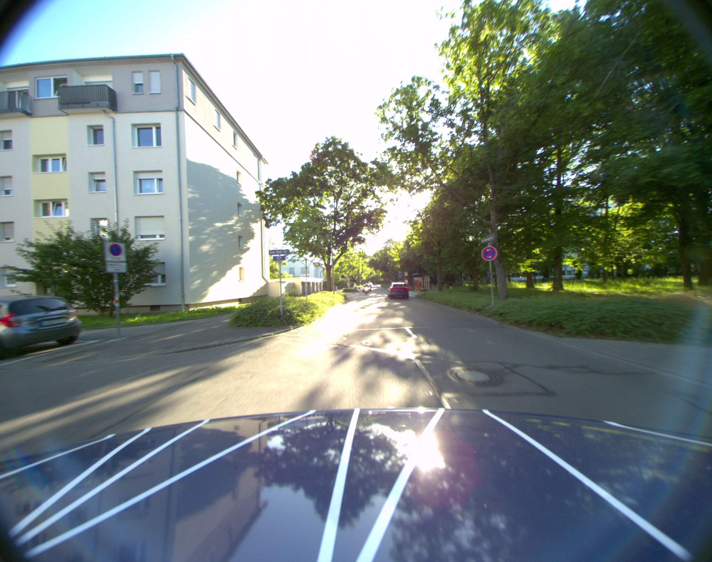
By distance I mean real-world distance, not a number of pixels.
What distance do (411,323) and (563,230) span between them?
10281mm

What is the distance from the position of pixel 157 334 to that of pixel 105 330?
8.82ft

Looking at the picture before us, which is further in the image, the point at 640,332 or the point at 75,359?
the point at 75,359

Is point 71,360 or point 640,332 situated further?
point 71,360

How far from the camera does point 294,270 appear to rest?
2291 inches

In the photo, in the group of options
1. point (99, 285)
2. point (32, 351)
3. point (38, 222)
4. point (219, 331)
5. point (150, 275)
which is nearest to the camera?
point (32, 351)

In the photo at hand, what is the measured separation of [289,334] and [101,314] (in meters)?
10.5

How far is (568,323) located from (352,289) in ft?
138

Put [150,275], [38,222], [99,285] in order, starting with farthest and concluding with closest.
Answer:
[38,222]
[150,275]
[99,285]

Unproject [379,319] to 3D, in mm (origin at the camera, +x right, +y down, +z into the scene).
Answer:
(1031, 1653, 11512)

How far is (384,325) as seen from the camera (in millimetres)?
9957

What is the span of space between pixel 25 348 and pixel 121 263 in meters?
2.91

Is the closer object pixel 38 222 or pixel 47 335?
pixel 47 335

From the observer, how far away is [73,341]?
7.28m

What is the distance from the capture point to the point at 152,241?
14.9 metres

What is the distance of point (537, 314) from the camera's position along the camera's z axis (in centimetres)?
761

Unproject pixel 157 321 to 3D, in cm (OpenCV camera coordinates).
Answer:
(-914, 172, 1144)

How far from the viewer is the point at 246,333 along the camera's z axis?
8955 mm

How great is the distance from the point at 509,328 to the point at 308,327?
23.7 ft

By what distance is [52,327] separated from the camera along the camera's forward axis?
6.65m

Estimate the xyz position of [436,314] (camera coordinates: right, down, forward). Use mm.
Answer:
(4242, 1615, 13389)

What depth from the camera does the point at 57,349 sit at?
7.37 m

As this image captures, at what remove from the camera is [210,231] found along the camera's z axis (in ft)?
55.2
